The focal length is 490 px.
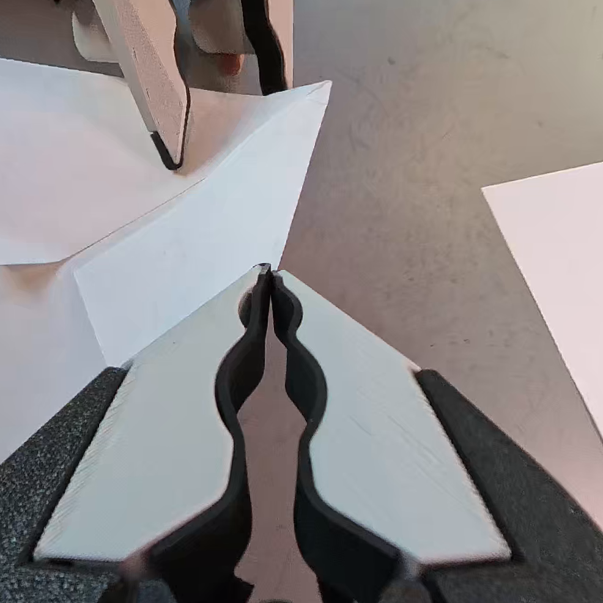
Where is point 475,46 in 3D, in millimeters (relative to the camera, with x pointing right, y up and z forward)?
(105, 154, 317)

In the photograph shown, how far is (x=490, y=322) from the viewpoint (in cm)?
24.8

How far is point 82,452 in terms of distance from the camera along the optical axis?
2.98 inches

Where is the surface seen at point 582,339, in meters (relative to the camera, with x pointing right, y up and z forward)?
(0.142, -0.021, 0.258)

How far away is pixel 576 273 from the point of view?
10.72 inches

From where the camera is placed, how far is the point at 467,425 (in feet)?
0.28

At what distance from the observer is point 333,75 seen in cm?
28.2

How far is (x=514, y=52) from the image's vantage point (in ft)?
1.06

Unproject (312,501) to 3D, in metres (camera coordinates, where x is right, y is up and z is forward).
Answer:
(0.001, -0.029, 0.070)

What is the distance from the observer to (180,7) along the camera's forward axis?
270 millimetres

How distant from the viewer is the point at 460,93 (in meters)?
0.30

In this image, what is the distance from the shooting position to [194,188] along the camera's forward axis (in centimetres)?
22.0
